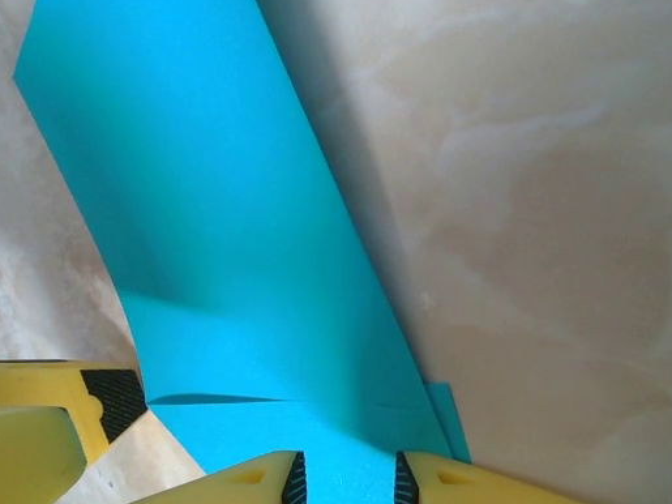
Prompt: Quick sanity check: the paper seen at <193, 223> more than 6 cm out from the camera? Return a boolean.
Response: true

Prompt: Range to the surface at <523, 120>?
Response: about 2.5 in

